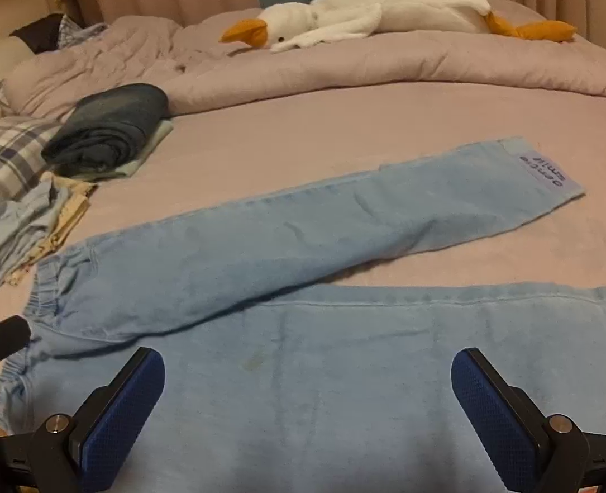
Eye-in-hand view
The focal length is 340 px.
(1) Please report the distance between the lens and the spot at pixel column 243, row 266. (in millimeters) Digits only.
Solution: 294
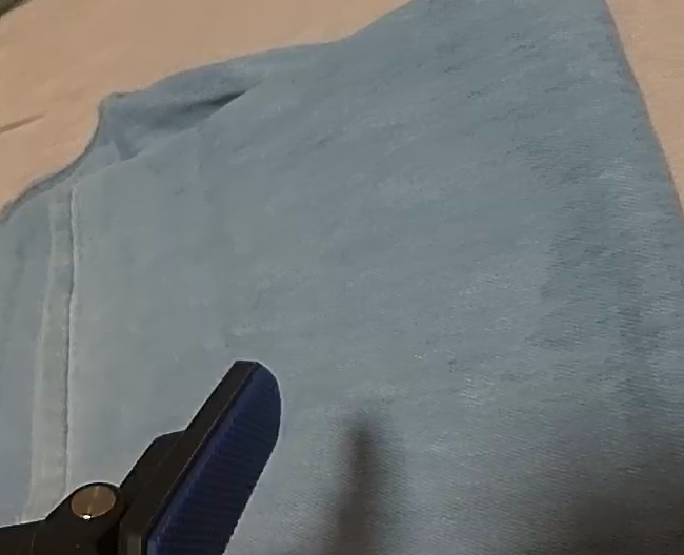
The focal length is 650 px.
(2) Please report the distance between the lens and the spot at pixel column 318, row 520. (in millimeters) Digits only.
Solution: 160
